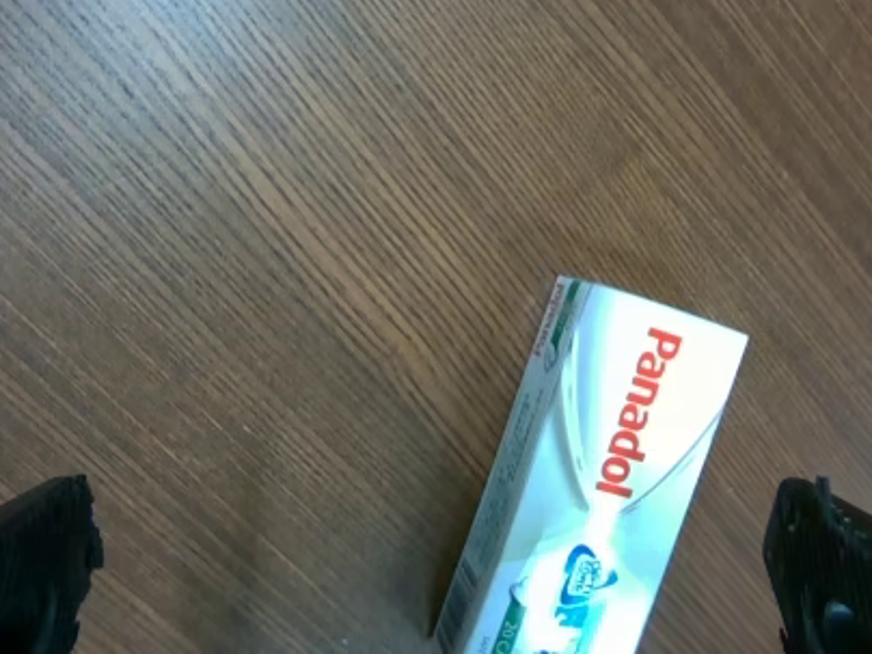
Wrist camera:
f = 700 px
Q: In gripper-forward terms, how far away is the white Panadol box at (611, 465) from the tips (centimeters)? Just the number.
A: 7.7
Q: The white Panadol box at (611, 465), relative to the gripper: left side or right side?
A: right
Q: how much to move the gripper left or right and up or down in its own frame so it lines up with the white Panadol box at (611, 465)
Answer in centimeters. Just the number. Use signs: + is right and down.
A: (4.9, 6.0)
